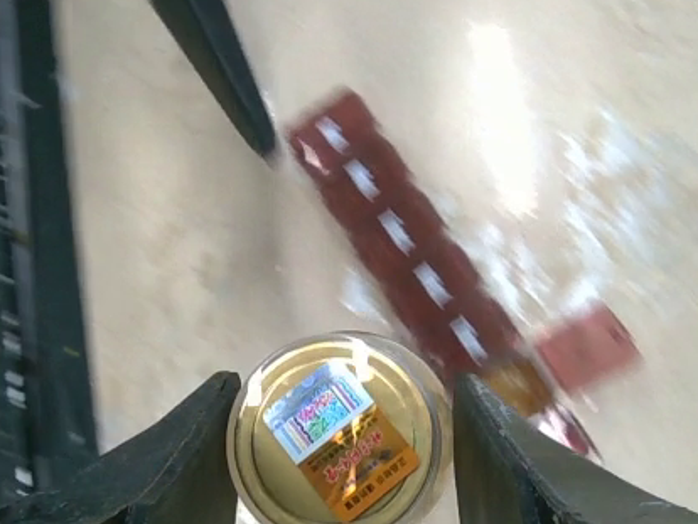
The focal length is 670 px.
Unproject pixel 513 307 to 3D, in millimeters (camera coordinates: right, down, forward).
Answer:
(75, 21, 303)

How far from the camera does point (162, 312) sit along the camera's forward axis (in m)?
0.332

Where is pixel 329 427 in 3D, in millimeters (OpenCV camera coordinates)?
(-4, 31, 124)

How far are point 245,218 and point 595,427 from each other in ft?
0.630

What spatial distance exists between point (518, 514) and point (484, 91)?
0.271 m

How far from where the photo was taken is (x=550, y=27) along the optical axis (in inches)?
12.71

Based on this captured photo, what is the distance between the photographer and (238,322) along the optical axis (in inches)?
12.77

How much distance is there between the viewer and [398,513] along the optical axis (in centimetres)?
12.1

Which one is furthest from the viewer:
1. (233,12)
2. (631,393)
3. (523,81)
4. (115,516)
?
(233,12)

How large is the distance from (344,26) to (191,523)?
0.973ft

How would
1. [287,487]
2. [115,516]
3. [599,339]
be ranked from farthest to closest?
[599,339] → [287,487] → [115,516]

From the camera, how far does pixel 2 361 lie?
1.114 ft

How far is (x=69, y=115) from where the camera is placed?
361 mm

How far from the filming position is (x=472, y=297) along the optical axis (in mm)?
283

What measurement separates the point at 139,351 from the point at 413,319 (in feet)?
0.465

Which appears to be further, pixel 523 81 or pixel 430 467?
pixel 523 81

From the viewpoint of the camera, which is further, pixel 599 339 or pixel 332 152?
pixel 332 152

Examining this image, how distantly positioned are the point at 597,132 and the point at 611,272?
66mm

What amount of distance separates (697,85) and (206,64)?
237 mm

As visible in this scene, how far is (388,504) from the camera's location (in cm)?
12.1

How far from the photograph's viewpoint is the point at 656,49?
0.312 meters

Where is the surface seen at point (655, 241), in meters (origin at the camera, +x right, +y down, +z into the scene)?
(0.137, -0.009, 0.297)

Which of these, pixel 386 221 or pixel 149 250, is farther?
pixel 149 250
